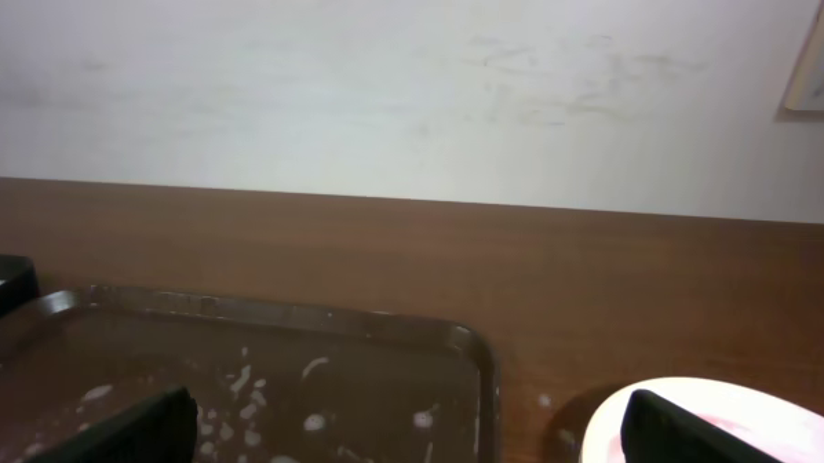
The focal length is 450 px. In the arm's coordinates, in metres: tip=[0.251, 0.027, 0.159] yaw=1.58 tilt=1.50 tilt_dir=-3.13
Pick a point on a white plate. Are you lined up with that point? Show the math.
White plate: pixel (776, 426)
Spot straight below the gripper: below the picture
Error right in the picture ~ 0.230 m
Error up in the picture ~ 0.125 m
Picture right, in the arm's axes = (cos(yaw), sin(yaw)) = (cos(1.58), sin(1.58)) = (-0.009, 1.000)
Picture up, in the arm's axes = (-sin(yaw), cos(yaw)) = (-1.000, -0.009)
Move = error right * picture right + error up * picture up = 0.230 * (-0.009, 1.000) + 0.125 * (-1.000, -0.009) = (-0.127, 0.229) m
Goal = tip + move = (0.251, 0.027) + (-0.127, 0.229) = (0.124, 0.256) m
Distance to move = sqrt((-0.127)**2 + 0.229**2) = 0.262 m
Lined up (within 0.02 m)? 0.262 >= 0.02, so no
